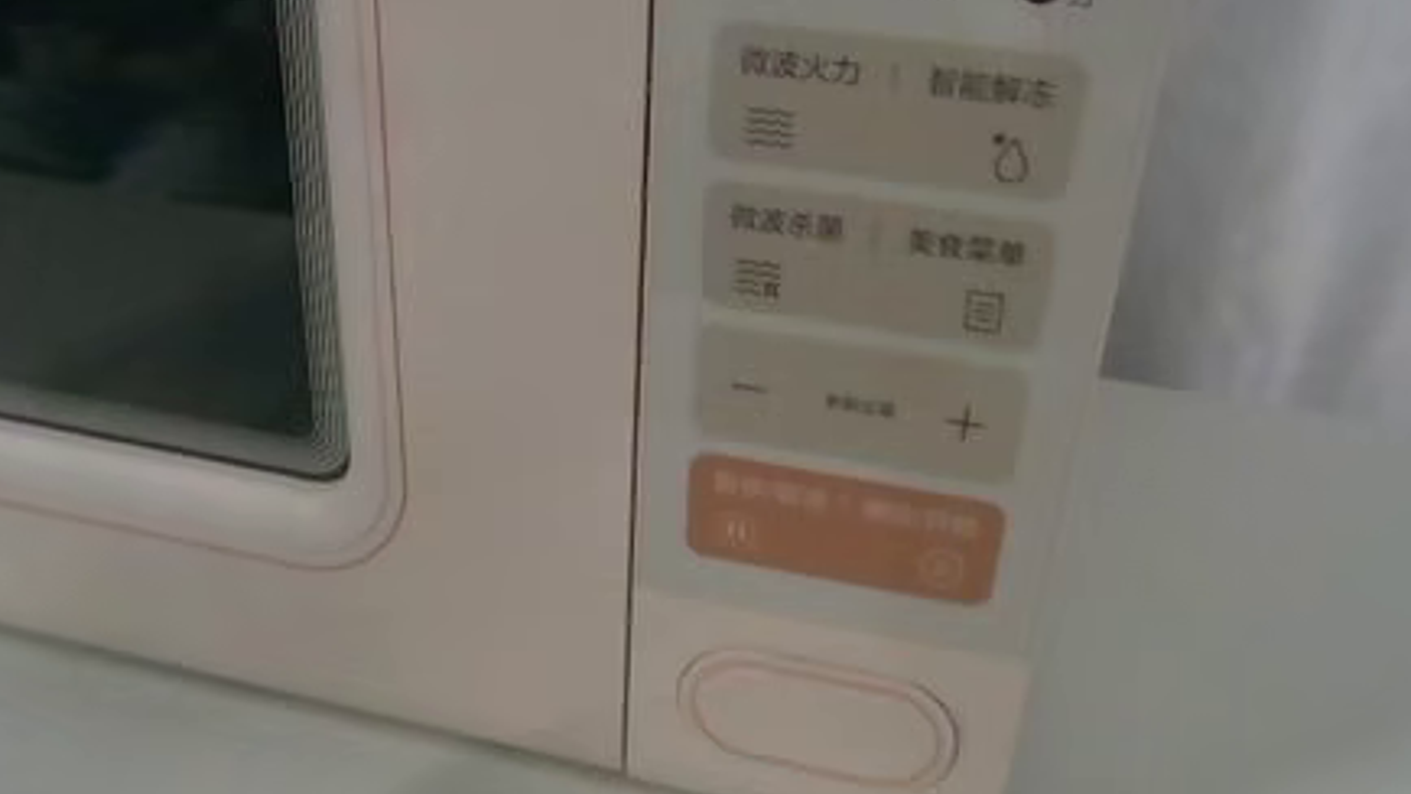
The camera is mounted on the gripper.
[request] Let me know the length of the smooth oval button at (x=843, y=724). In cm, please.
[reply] 5.6
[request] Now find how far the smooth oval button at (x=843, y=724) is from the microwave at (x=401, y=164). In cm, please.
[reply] 13.8
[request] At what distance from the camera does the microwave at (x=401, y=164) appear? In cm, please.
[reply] 22.9
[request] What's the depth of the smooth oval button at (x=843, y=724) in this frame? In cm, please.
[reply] 25.8
